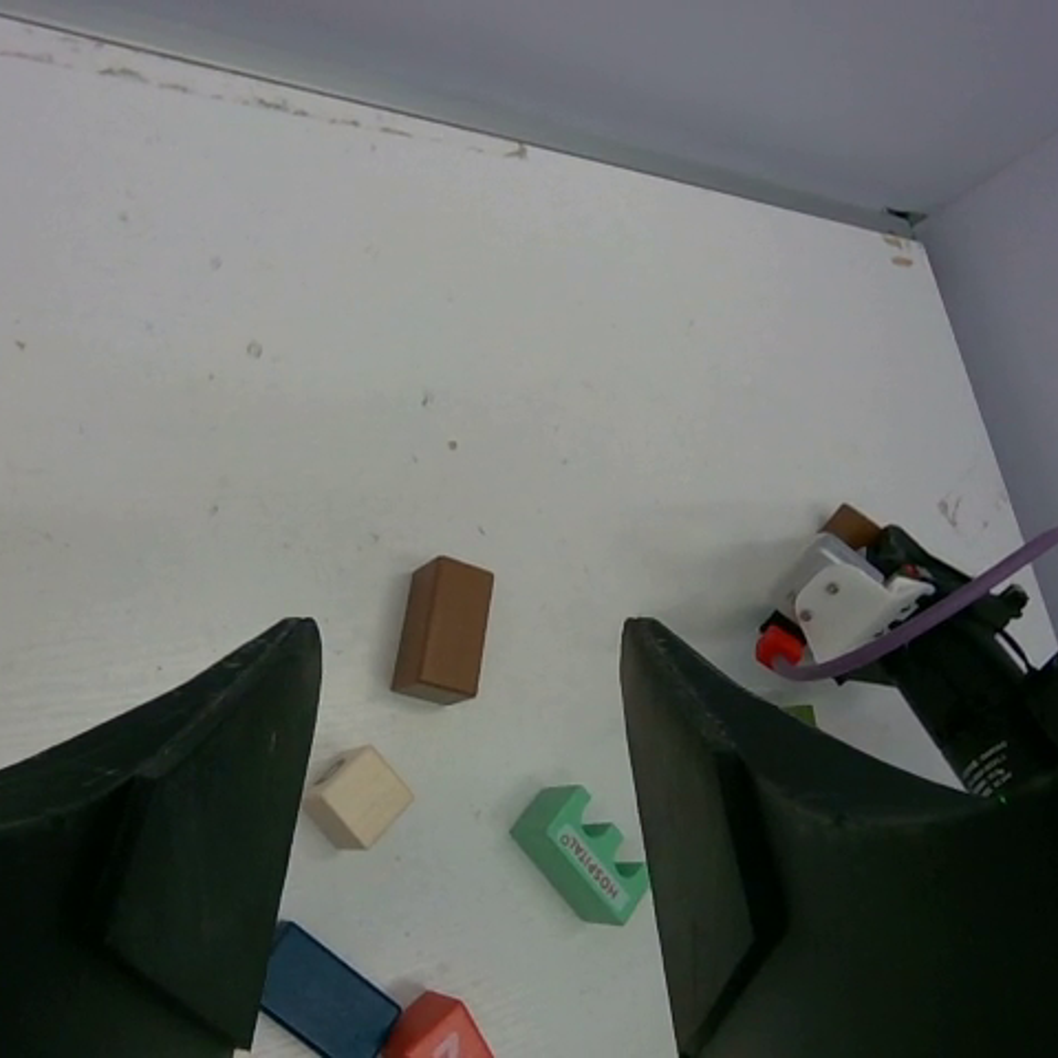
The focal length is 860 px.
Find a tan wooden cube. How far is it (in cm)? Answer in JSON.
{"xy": [360, 794], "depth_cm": 34.6}
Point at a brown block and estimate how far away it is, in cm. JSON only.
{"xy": [448, 596], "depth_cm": 39.2}
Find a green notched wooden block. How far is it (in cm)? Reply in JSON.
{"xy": [571, 849], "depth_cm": 38.4}
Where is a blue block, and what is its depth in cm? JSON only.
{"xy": [316, 997], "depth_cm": 32.7}
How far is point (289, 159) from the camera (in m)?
0.453
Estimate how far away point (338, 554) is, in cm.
40.0
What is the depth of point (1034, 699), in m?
0.402
